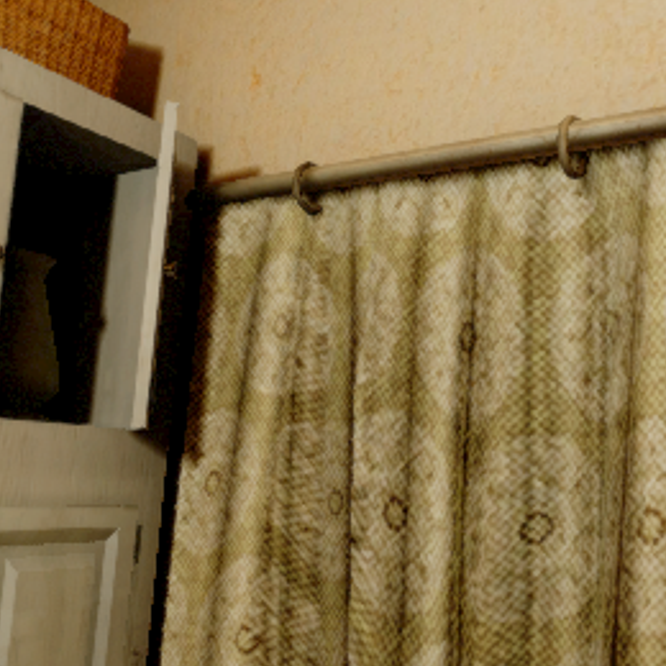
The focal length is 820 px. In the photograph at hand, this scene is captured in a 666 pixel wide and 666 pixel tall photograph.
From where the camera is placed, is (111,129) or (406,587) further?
(111,129)

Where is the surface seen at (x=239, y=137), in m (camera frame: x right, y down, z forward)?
(-0.15, -0.33, 1.46)

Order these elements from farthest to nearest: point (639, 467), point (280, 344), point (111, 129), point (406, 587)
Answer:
point (111, 129)
point (280, 344)
point (406, 587)
point (639, 467)

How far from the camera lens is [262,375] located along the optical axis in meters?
1.18

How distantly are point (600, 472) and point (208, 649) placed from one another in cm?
62

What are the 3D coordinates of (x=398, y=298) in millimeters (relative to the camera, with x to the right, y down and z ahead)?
(87, -41, 1033)

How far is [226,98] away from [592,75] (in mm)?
687

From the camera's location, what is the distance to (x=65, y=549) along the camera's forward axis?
4.07 ft

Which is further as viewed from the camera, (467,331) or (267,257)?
(267,257)

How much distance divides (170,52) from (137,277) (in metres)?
0.48

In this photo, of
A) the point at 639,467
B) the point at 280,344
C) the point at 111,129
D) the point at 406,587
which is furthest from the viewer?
the point at 111,129

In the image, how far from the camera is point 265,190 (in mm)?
1207

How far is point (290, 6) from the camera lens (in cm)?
144

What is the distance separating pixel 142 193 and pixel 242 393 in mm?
447

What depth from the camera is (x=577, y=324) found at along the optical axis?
95 cm

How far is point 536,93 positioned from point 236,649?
86 centimetres

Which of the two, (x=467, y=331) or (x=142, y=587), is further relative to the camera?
(x=142, y=587)

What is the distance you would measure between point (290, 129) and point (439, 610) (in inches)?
32.4

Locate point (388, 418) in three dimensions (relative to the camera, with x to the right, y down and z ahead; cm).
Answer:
(7, 11, 101)

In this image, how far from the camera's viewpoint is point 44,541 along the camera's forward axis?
3.98ft

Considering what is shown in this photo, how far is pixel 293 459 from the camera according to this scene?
1.14m

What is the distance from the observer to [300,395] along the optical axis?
1.15m

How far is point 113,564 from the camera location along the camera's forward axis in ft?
4.23
